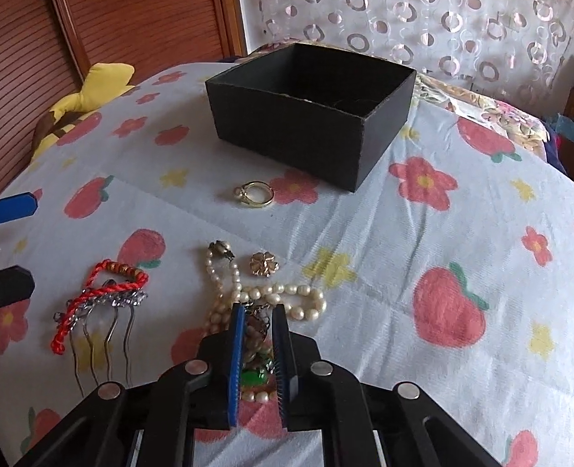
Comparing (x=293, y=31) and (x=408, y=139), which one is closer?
(x=408, y=139)

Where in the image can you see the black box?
(305, 118)

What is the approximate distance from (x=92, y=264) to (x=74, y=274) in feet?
0.053

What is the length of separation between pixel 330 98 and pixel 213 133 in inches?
4.75

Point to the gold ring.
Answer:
(254,195)

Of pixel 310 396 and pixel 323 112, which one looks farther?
pixel 323 112

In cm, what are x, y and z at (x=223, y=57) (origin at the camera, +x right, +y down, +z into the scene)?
(-27.9, -84.3, 112.8)

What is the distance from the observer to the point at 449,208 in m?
0.174

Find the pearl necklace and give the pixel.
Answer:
(296,296)

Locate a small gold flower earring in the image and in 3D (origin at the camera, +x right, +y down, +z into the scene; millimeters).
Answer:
[263, 264], at (-12, 16, 149)

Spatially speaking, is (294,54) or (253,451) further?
(294,54)

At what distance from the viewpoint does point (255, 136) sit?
7.86 inches

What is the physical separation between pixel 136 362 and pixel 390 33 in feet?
6.884

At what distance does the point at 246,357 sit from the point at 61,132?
26.82 inches

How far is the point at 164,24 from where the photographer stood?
29.81 inches

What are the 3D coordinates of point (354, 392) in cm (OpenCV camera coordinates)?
(1.9, 4.2, 6.5)

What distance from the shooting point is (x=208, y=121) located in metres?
0.254

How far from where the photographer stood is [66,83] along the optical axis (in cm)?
56.4

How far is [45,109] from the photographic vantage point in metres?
0.536

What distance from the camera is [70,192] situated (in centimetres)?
20.6

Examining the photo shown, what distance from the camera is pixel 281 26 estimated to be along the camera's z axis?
172.6 cm
